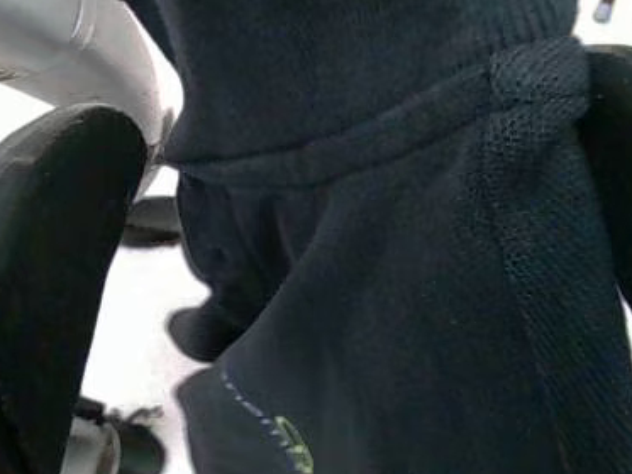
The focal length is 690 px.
Query: Where along the depth axis is the spot at x=285, y=38, counting from the camera? Roughly is fine.
Result: I'd say 11 cm.
Query: Out of the spot at x=17, y=209 and the spot at x=388, y=446, which one is the farther away?
Result: The spot at x=388, y=446, it's more distant.
Query: In terms of distance to the camera, which is greater: the spot at x=619, y=373 or the spot at x=290, y=244?
Result: The spot at x=290, y=244 is further.
Query: how far is it the spot at x=17, y=209 to the spot at x=5, y=9
Roughly is fine.
Result: Roughly 26 cm in a straight line.
Query: The spot at x=5, y=9 or the spot at x=329, y=12, farther from camera?
Result: Looks like the spot at x=5, y=9.
